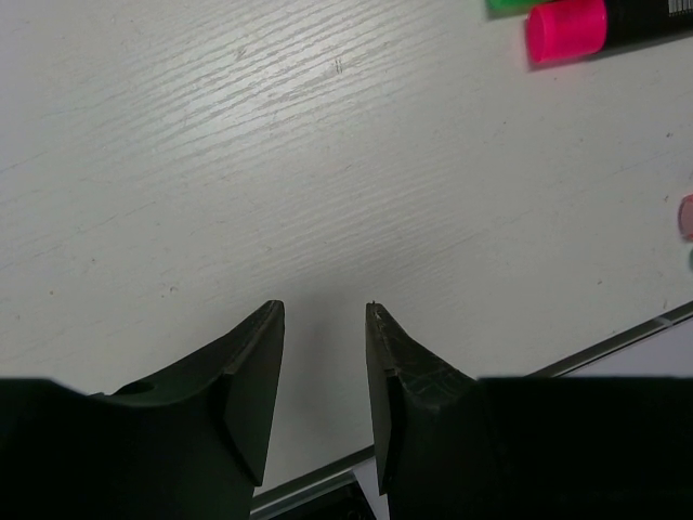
camera to the pink-capped black marker distance pls
[A] 12 cm
[B] 56 cm
[C] 34 cm
[D] 20 cm
Answer: D
distance left right from fingers to the pink-capped black marker?
[A] left: 12 cm
[B] right: 12 cm
Answer: B
